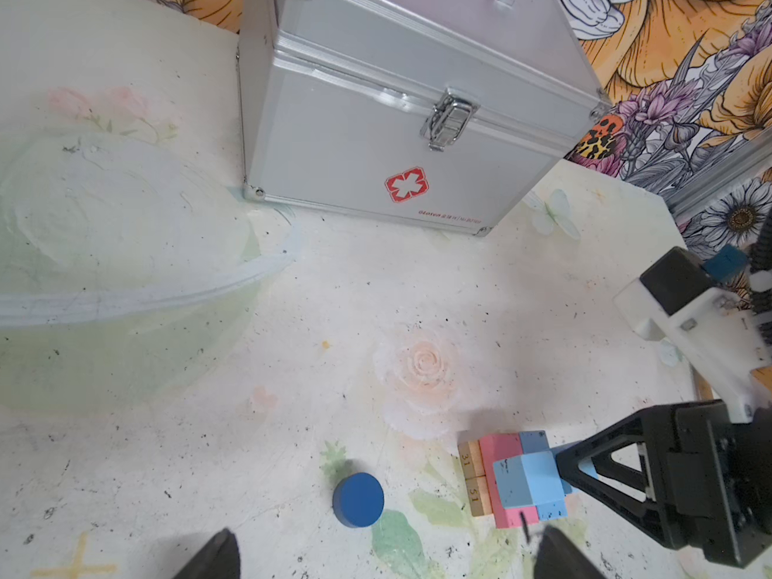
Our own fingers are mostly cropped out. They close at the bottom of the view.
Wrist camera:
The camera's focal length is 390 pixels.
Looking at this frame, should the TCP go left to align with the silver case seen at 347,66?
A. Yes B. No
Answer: A
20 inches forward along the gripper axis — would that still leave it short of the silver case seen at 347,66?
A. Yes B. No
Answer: B
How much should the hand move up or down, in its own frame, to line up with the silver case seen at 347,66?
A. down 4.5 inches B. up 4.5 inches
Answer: B
